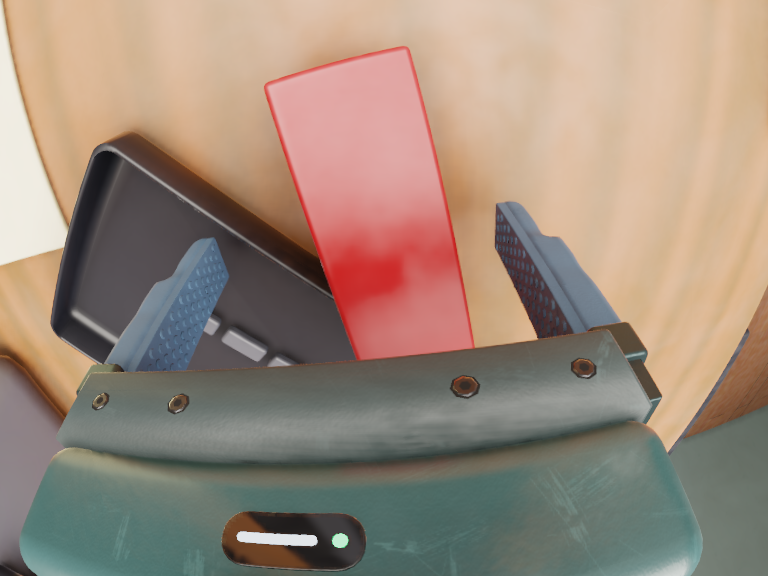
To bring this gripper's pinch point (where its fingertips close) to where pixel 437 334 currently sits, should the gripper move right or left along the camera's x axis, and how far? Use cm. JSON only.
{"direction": "right", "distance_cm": 3.2}

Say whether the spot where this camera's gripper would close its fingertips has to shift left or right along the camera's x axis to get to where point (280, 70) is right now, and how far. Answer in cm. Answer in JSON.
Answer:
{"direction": "left", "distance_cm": 2.8}

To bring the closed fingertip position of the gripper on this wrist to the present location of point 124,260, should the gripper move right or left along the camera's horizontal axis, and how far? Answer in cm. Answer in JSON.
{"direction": "left", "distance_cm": 12.5}

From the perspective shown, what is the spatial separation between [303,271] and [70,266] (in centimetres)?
13.3

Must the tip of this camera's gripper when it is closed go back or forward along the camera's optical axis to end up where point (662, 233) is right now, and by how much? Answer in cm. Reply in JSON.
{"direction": "forward", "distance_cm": 2.6}

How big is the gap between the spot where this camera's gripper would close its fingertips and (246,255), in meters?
0.059

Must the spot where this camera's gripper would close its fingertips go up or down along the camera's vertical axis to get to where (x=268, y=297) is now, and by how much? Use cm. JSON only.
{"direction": "down", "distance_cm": 2.4}

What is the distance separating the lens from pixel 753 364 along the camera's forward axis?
1.480 metres

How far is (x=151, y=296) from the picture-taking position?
0.381 feet

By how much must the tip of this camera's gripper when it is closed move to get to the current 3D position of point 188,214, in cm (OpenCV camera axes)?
(-7.8, -1.5, 1.2)

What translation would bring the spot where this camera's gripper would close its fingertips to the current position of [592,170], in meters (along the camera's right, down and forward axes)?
(0.108, -0.035, 0.007)

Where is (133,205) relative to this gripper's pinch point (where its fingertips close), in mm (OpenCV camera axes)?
(-108, -21, 7)

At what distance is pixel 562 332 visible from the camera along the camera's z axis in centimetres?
9.1

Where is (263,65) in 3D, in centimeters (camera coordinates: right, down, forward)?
(-4.7, -8.6, 13.1)

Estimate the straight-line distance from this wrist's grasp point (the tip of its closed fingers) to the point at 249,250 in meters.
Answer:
0.057

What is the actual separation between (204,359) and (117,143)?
5.43 inches

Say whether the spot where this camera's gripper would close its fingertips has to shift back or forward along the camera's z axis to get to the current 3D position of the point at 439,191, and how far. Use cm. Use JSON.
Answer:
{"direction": "back", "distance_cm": 3.0}

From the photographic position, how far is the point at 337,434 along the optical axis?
0.055 m

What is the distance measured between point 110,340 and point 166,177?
13.7cm

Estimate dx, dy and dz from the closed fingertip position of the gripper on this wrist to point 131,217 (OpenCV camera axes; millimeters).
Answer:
(-111, -16, 11)
